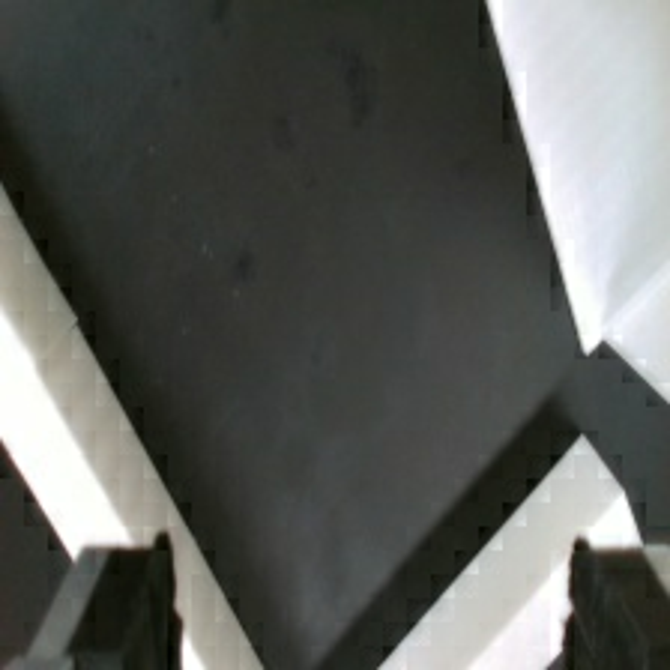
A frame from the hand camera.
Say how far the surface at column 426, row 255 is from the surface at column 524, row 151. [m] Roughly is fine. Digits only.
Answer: 0.04
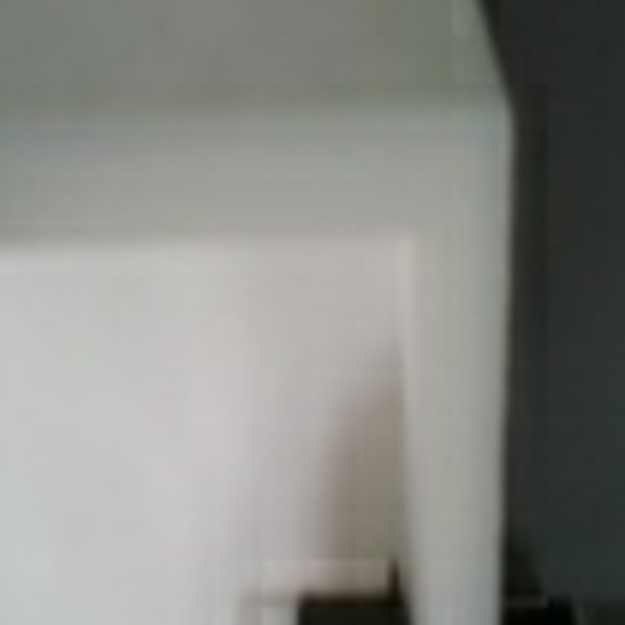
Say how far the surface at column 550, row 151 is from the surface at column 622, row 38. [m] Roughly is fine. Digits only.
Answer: 0.02
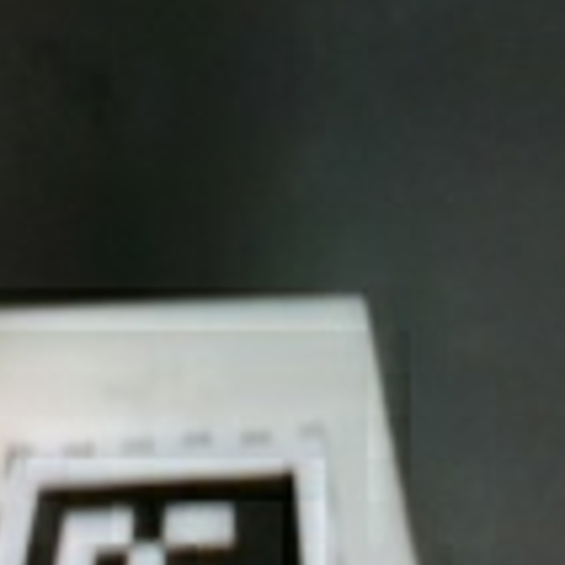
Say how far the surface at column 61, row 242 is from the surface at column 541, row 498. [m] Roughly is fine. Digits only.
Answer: 0.09
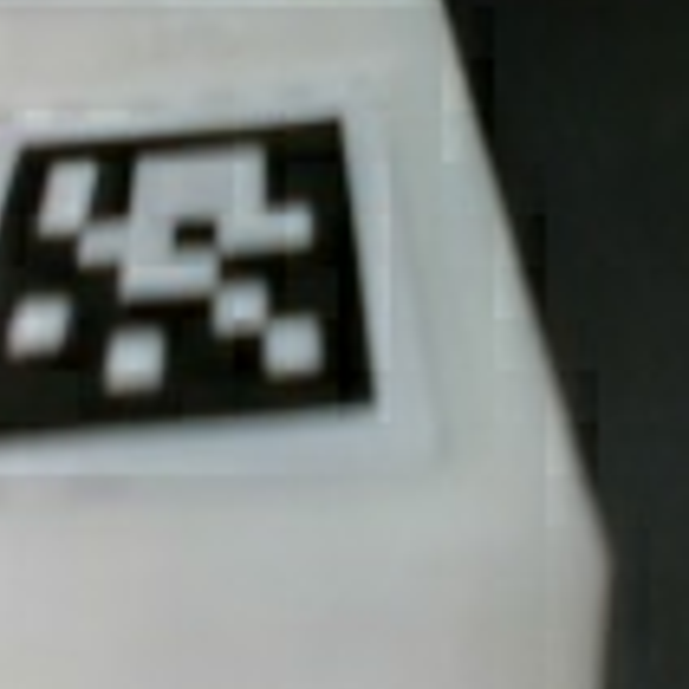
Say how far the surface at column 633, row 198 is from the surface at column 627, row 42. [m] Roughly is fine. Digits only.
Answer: 0.01
